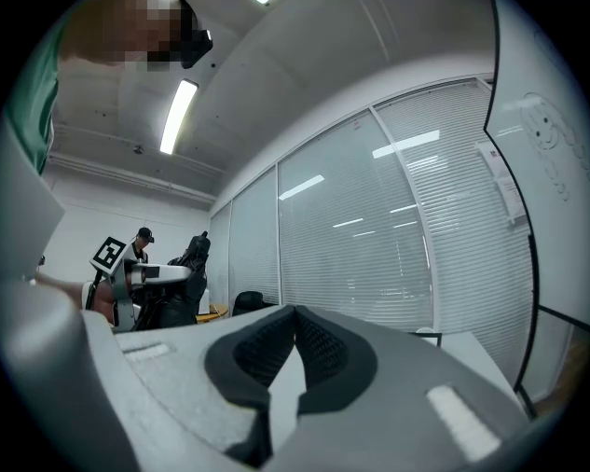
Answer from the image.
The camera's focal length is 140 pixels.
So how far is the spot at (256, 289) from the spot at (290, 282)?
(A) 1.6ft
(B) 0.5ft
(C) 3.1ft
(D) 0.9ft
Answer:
(A)
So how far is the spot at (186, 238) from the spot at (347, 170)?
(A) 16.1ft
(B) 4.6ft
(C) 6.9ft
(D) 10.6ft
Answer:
(D)
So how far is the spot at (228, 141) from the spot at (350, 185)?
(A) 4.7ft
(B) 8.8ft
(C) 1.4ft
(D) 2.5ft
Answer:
(B)
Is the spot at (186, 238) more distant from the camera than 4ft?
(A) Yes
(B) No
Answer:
(A)
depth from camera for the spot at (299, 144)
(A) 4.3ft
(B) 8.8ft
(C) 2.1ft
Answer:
(A)
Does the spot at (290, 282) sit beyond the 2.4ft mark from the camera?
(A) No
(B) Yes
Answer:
(B)
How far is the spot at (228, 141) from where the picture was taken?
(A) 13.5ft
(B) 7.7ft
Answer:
(B)
